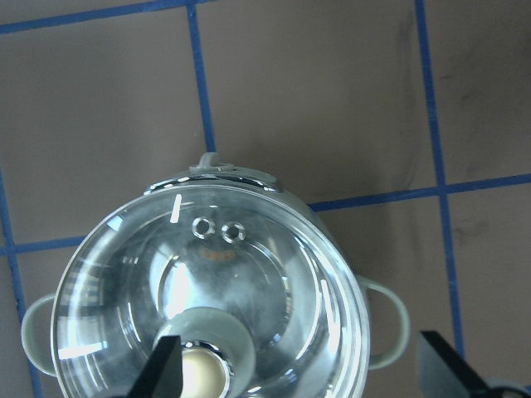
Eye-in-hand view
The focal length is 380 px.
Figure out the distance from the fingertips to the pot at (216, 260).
Estimated at 19.5 cm.
